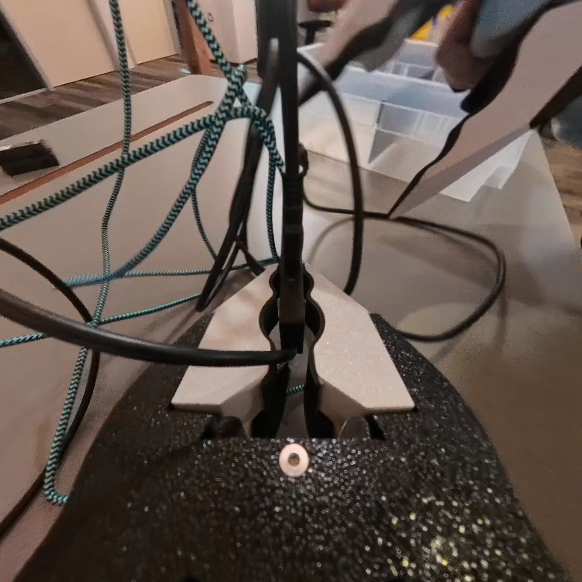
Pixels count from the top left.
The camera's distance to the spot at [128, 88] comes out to seven inches.
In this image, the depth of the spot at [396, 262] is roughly nine inches.
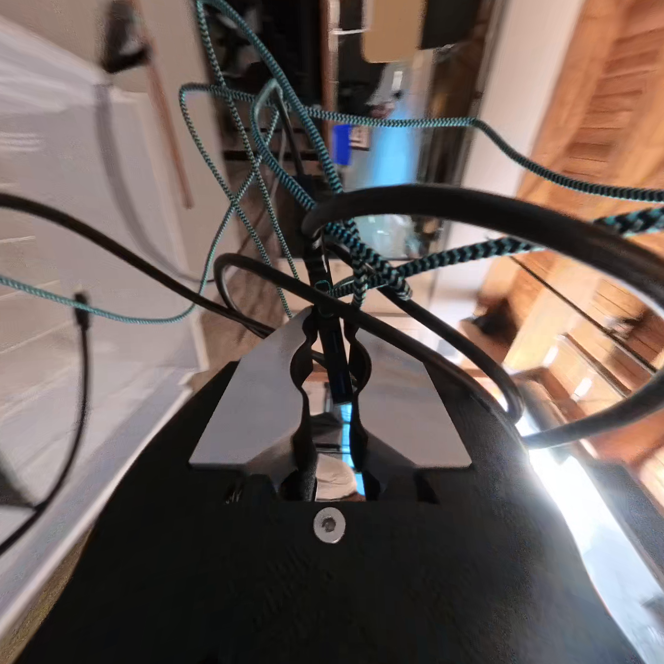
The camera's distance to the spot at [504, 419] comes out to three inches.
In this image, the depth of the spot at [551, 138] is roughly one hundred twenty inches.
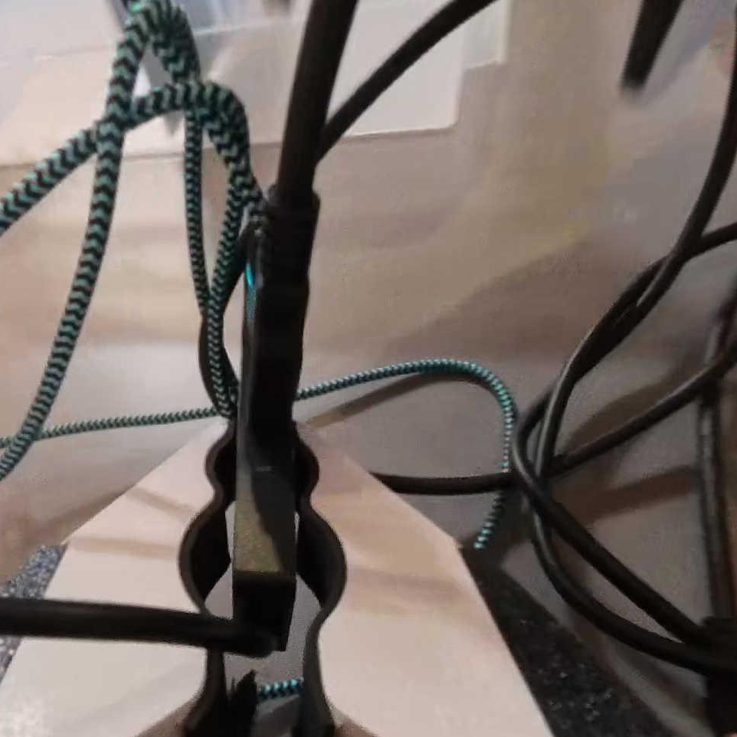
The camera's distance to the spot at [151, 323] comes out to nine inches.
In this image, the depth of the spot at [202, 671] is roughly three inches.
